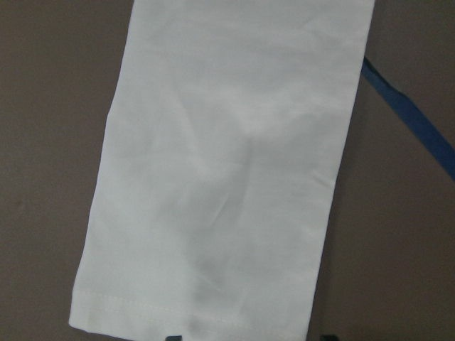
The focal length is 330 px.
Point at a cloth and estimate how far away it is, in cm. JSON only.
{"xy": [229, 115], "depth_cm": 17.3}
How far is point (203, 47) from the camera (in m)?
0.180
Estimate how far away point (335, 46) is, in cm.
17.1
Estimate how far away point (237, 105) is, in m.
0.174
